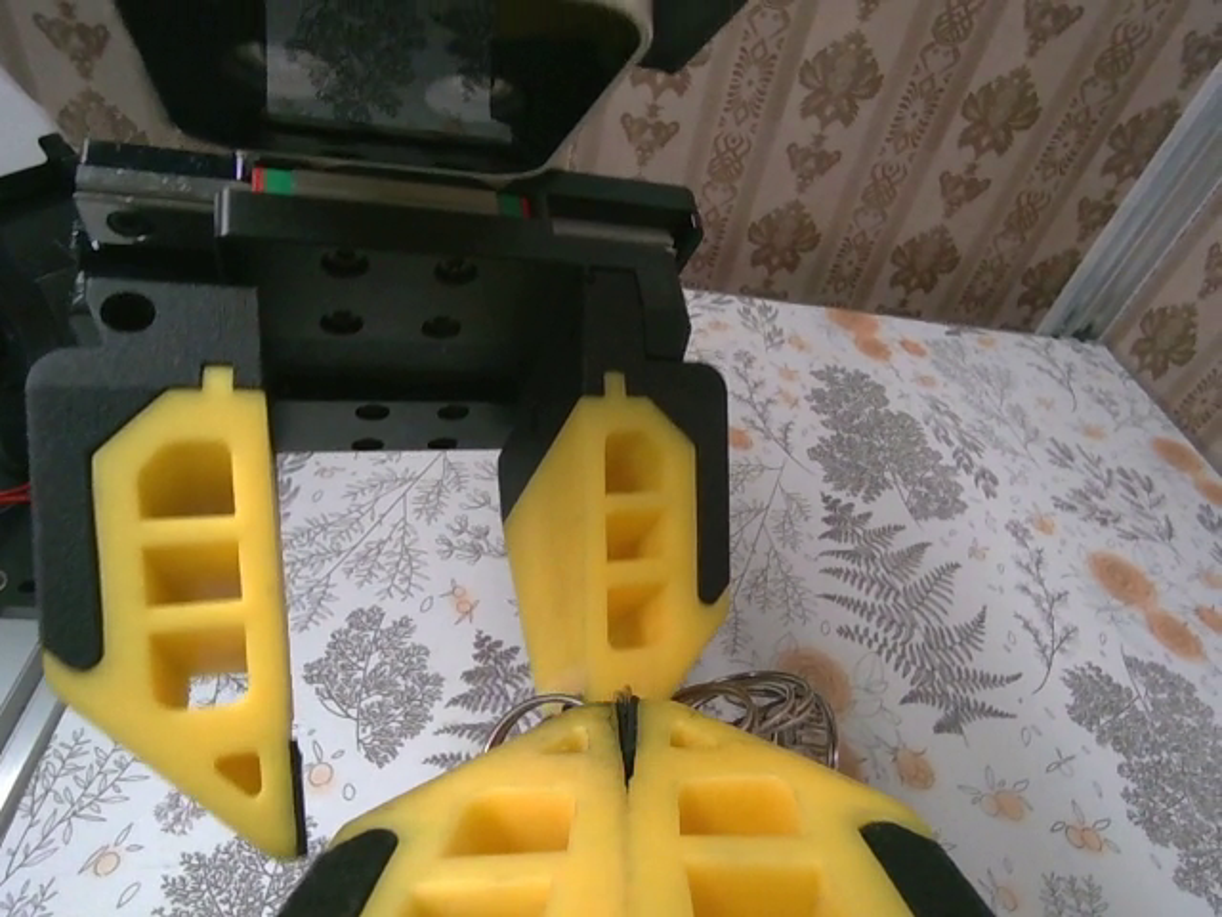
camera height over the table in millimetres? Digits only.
307

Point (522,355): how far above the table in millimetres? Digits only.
222

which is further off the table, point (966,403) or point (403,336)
point (403,336)

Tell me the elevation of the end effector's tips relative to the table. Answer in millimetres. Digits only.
218

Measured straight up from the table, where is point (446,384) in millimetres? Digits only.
211

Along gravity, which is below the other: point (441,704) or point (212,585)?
point (441,704)

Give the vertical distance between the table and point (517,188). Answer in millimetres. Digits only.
251

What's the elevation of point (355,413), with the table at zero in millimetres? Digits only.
207

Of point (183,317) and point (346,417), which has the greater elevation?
point (183,317)

